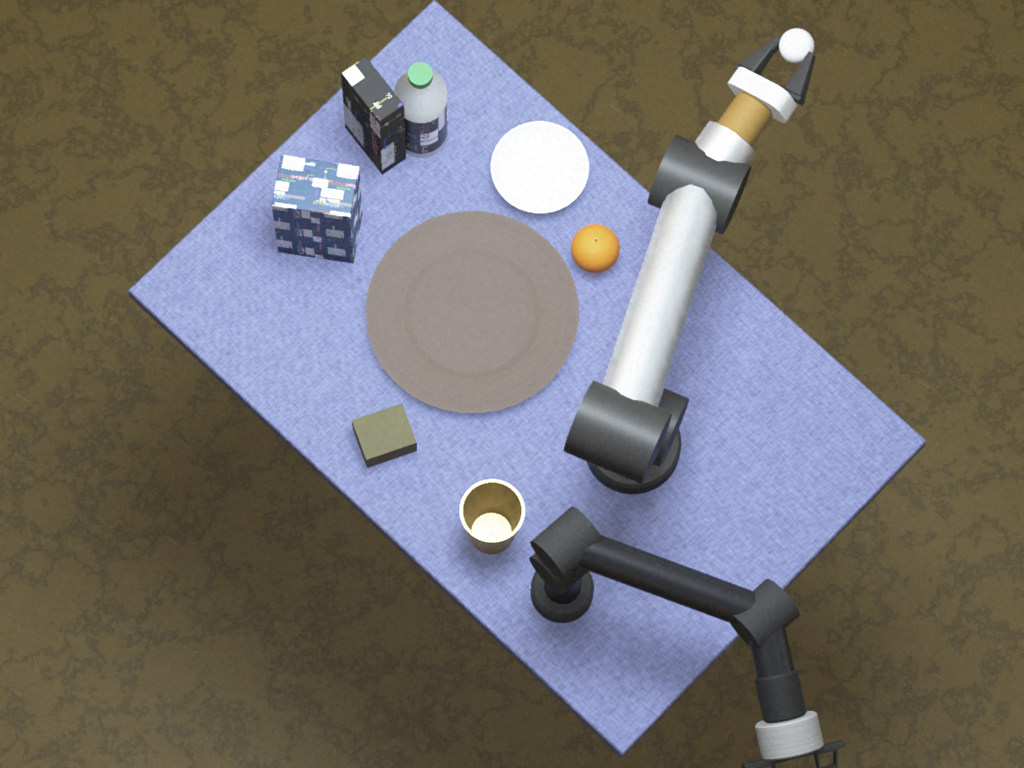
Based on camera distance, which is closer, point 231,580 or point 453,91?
point 453,91

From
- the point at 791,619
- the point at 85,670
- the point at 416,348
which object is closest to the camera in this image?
the point at 791,619

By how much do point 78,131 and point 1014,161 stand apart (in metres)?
1.434

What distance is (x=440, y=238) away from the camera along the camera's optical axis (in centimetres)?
475.4

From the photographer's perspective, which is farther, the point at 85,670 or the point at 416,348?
the point at 85,670

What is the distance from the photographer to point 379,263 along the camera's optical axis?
15.548ft

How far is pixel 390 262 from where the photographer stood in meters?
4.741

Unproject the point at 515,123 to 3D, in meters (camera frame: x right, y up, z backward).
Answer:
(0.004, 0.333, -4.814)

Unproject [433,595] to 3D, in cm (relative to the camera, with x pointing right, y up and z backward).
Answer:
(-11.6, -31.2, -554.7)

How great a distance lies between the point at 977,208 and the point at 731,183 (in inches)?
50.93

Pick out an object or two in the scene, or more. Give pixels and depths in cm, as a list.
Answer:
- ball (796, 45): 457.8 cm
- bottle (423, 110): 465.5 cm

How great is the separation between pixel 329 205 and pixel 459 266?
0.232m

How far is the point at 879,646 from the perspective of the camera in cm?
553.3

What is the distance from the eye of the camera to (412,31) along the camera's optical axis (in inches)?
190.95

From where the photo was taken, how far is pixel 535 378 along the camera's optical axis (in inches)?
184.97

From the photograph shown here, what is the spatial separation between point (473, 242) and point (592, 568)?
555mm

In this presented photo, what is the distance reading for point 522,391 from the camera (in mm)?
4692

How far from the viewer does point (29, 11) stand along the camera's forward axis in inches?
229.01
